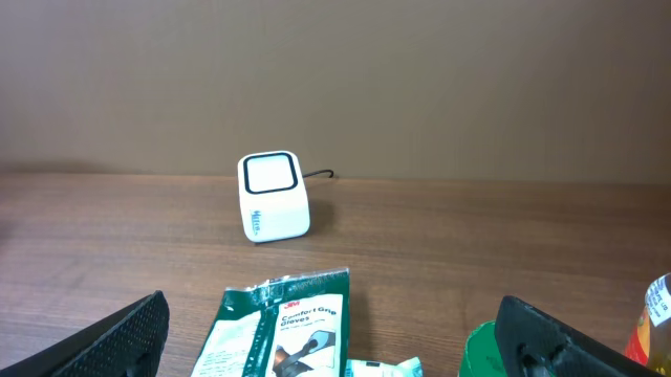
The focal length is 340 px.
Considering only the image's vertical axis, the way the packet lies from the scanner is down.
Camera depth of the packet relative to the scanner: closer.
